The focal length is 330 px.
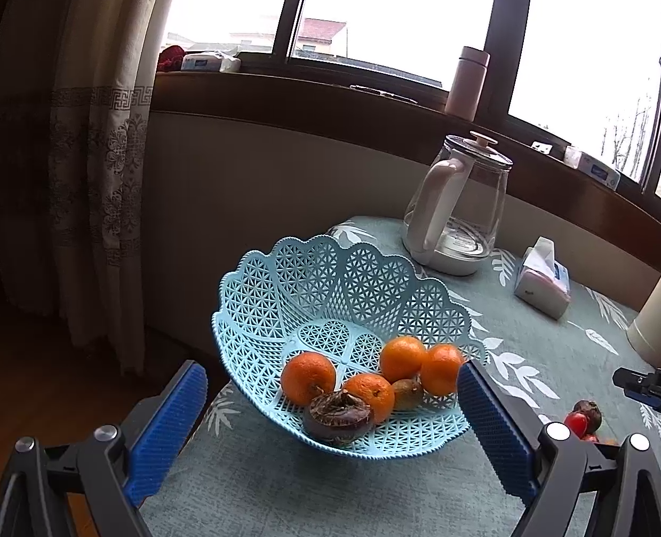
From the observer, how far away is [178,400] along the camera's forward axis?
0.088 m

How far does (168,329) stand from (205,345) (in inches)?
6.25

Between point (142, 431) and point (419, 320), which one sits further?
point (419, 320)

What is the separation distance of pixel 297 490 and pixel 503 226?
65.8 centimetres

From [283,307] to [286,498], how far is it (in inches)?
6.63

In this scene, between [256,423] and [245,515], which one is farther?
[256,423]

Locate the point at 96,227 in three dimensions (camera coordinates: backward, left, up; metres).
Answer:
(-0.722, 0.635, 0.115)

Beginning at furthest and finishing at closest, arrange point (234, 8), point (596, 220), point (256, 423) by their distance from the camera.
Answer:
point (234, 8) > point (596, 220) > point (256, 423)

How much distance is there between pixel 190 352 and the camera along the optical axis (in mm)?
1076

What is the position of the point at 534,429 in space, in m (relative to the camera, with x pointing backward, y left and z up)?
(-0.067, -0.054, -0.043)

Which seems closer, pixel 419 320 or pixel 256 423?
pixel 256 423

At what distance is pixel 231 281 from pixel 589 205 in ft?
2.464

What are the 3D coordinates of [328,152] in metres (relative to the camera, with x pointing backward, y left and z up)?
(-0.673, 0.003, 0.247)

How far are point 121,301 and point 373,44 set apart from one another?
0.988 m

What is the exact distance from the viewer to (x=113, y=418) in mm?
791

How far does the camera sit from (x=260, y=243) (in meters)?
0.801

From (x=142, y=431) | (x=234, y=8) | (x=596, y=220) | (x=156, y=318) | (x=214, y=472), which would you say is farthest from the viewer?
(x=156, y=318)

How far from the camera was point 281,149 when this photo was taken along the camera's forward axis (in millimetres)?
693

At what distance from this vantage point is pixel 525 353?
33.7 centimetres

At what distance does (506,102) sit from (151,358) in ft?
4.425

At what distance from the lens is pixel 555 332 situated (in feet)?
1.262

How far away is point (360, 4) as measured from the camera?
2.095ft

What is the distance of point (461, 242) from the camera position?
468 mm
